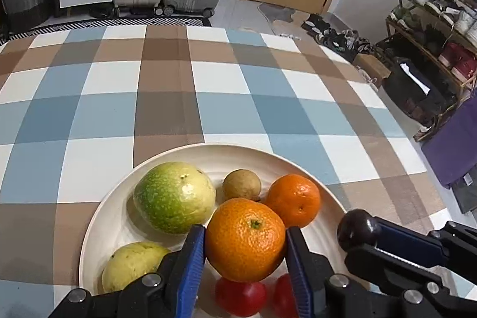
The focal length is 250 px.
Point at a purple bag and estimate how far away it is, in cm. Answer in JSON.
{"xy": [459, 138], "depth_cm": 93.8}
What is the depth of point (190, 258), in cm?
9.3
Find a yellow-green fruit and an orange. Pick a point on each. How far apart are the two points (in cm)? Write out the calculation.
Yellow-green fruit: pixel (134, 260), depth ≈ 11.0 cm
Orange: pixel (244, 239), depth ≈ 10.5 cm
Gap in the image plane ≈ 5.6 cm
Depth gap = 11.0 - 10.5 = 0.5 cm
Distance = √(gap in the image plane² + depth gap²) = √(5.6² + 0.5²) = 5.6 cm
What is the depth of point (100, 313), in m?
0.062
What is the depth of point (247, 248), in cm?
10.4
